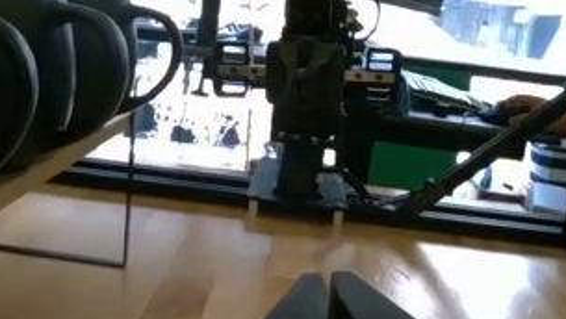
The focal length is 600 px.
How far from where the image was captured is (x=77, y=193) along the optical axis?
2.454 ft

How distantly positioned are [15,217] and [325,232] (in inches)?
13.93

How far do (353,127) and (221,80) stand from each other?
2.207 ft

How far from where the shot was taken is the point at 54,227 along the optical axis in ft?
2.081

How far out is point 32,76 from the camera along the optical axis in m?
0.237

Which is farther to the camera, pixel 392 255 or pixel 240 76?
pixel 392 255

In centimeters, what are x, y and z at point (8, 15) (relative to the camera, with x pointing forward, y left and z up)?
(28.4, 13.0, 6.8)

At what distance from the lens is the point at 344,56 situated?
1.907 feet

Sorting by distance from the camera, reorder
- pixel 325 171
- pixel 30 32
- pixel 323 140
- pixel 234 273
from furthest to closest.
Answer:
1. pixel 325 171
2. pixel 323 140
3. pixel 234 273
4. pixel 30 32

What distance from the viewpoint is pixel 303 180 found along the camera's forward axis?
30.39 inches

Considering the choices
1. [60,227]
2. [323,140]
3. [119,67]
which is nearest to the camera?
[119,67]

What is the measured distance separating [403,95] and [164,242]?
2.503 ft

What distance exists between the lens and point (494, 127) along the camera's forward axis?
4.065ft

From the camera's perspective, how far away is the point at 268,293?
0.546 m

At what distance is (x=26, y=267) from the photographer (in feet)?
1.759

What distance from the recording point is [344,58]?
58.1 centimetres

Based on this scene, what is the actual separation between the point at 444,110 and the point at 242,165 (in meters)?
0.597

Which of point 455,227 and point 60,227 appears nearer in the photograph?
point 60,227

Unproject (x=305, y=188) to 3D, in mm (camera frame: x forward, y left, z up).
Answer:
(772, -28, -38)

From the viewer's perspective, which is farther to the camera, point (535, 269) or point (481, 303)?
point (535, 269)

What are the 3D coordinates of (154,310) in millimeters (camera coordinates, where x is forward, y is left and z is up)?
(494, 107, -127)

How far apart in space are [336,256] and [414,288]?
95 millimetres

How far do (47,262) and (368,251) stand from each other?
342 millimetres
